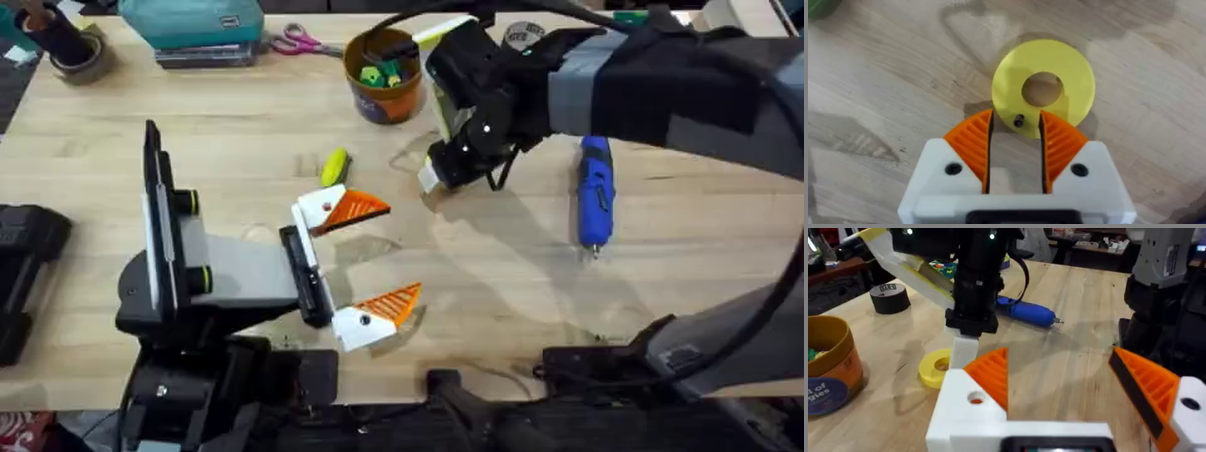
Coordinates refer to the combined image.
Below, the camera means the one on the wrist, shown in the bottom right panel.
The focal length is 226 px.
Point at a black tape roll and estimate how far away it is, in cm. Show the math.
Location: (891, 297)
Endpoints: (873, 303), (906, 293)
Size in pixels = sqrt((906 - 873)^2 + (303 - 293)^2) = 34 px
Real size ≈ 8.4 cm
Depth = focal length * real size / size in pixels = 226 * 8.4 / 34 = 55.8 cm
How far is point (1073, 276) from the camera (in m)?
0.831
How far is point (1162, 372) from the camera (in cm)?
17.1
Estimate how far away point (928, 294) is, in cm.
27.5
